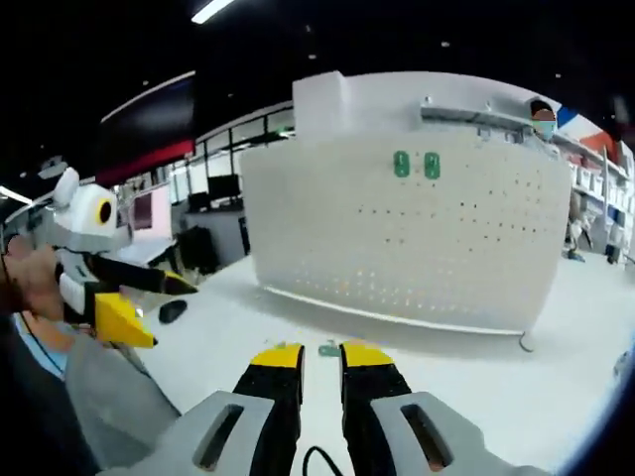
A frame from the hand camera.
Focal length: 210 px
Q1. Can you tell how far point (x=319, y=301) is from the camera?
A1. It's 489 millimeters away.

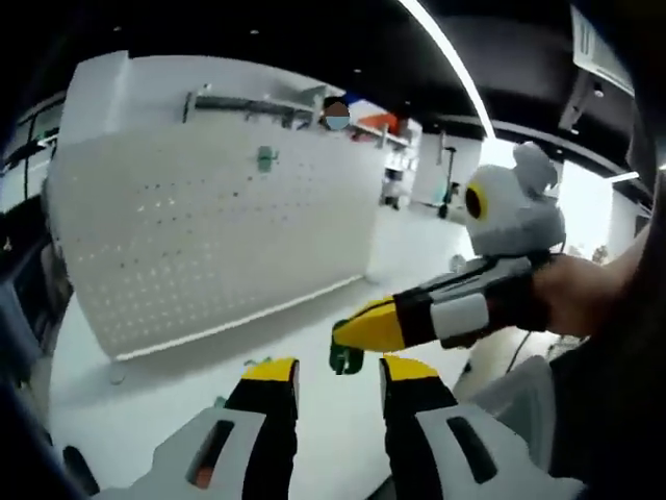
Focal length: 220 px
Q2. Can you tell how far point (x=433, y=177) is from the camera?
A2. It's 4675 millimeters away.

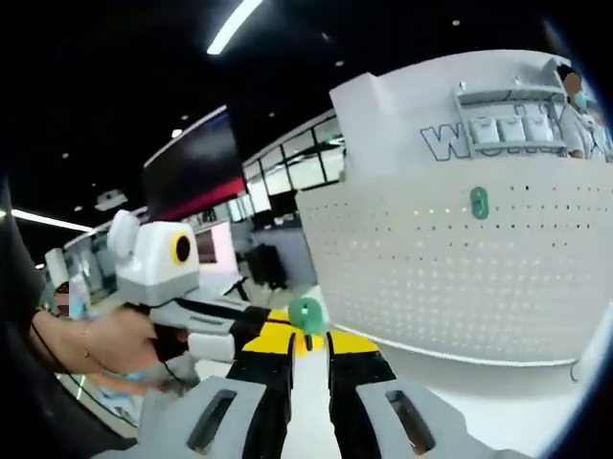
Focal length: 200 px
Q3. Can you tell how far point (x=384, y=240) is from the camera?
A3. It's 335 millimeters away.

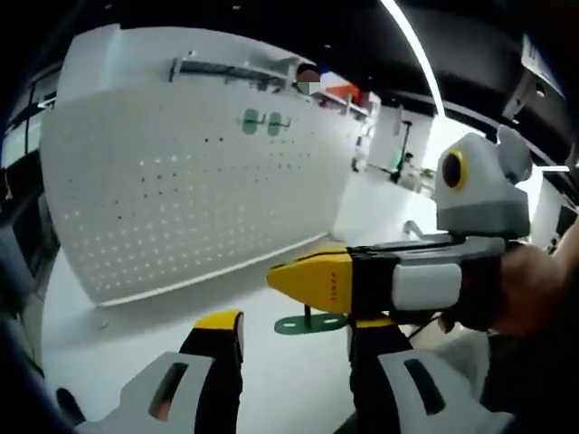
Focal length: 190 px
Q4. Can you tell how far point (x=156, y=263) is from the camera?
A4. It's 286 millimeters away.

